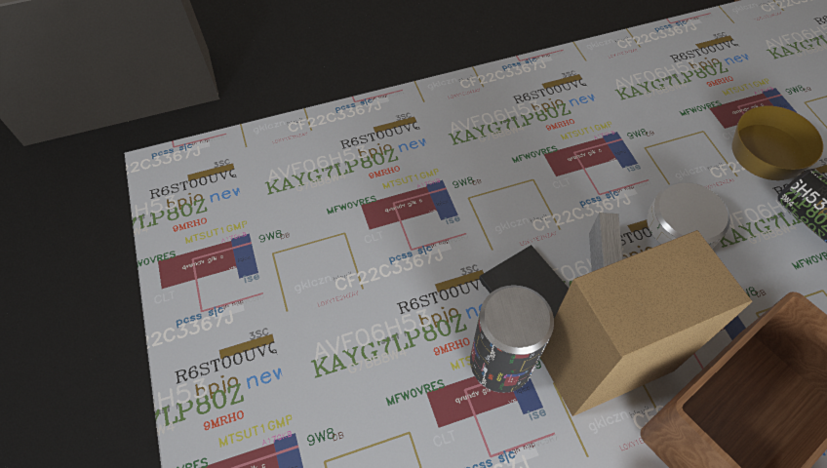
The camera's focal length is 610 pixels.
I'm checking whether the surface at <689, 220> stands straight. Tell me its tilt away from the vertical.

90 deg

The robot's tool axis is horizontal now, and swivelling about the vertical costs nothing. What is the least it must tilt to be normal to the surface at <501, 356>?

0 deg

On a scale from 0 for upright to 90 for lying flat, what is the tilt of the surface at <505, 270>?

90 deg

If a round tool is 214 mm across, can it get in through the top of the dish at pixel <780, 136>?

No

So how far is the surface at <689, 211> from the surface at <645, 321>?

274 mm

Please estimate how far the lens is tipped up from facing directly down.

31 deg

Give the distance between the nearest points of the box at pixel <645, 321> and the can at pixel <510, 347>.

8 mm

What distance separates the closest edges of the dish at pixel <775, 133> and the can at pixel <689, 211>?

81 mm

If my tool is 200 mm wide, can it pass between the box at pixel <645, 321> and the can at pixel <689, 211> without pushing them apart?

No

